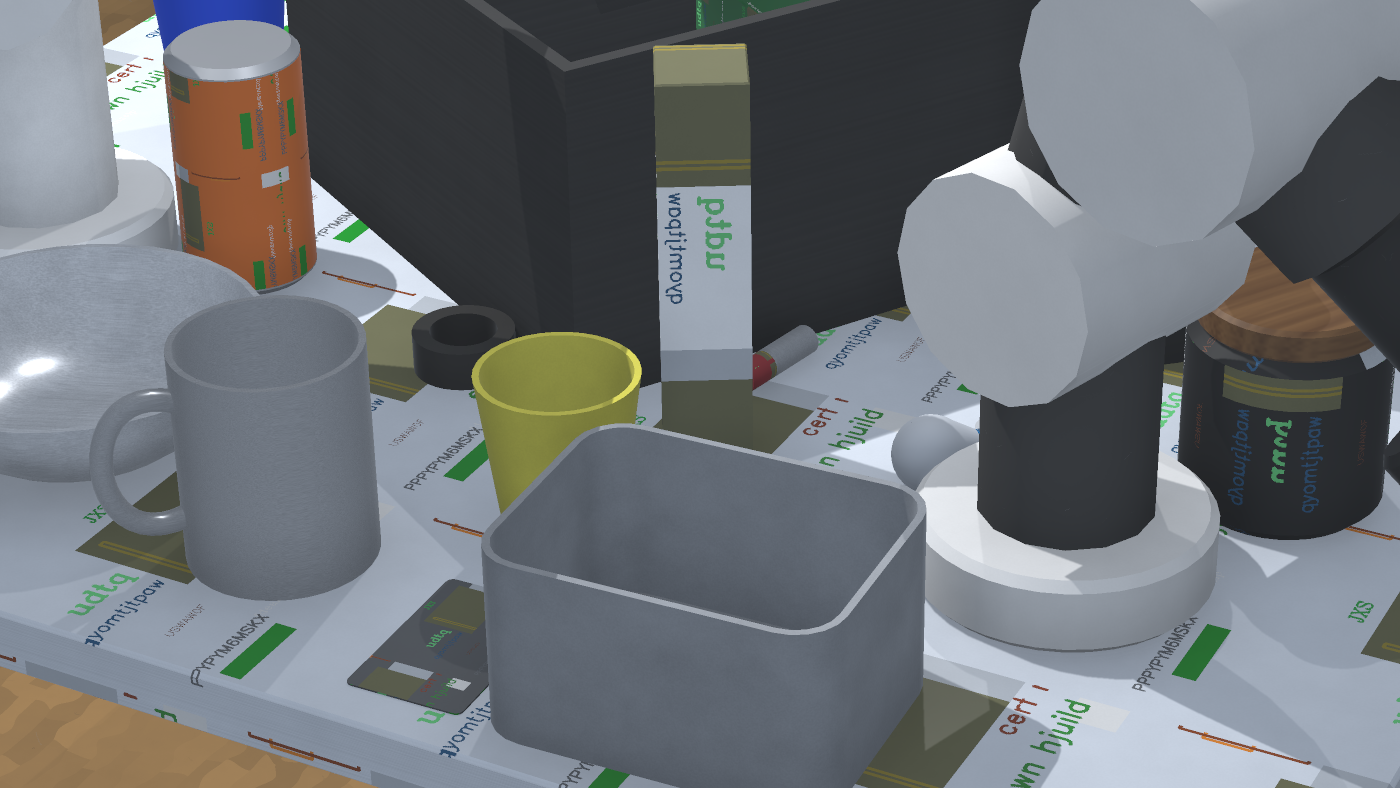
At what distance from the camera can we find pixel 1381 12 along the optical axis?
3.679ft

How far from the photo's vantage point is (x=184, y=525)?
1438 millimetres

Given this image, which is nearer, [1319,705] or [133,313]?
[1319,705]

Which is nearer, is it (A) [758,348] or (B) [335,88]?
(A) [758,348]

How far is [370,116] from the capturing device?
1.69m

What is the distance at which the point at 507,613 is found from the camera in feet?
4.29

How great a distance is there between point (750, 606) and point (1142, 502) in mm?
167

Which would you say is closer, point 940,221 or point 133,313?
point 940,221

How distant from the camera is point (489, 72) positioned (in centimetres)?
155.0

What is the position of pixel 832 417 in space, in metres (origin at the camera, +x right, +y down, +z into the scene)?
(0.061, 0.011, 1.556)

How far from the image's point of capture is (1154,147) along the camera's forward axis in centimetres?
111.5

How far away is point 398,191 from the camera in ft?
5.52

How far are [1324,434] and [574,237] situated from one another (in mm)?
345

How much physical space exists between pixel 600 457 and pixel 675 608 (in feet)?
0.45

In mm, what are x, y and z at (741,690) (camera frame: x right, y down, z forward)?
(16, 112, 1274)

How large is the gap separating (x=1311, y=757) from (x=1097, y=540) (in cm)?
13.0

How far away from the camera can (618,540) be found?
1.41m
